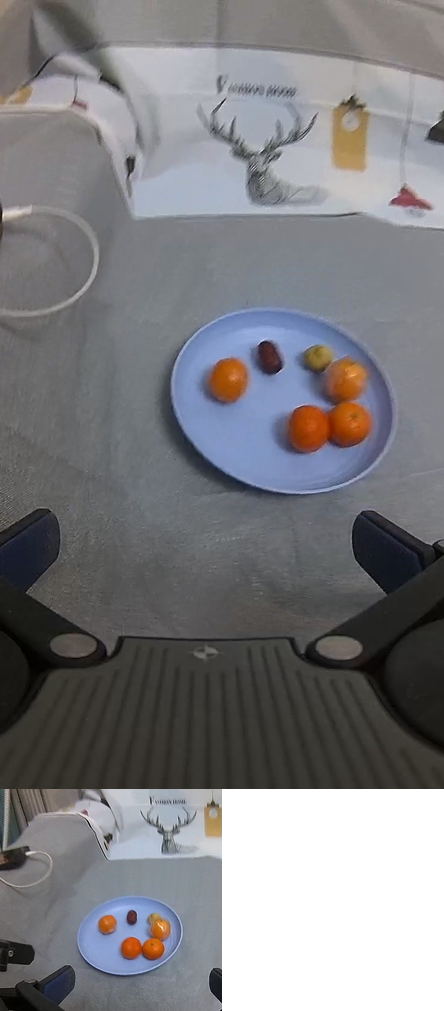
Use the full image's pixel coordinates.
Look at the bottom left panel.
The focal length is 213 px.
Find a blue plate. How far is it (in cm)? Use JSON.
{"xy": [93, 952], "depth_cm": 39.1}
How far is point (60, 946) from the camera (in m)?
0.400
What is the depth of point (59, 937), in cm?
41.2
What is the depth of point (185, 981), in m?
0.339
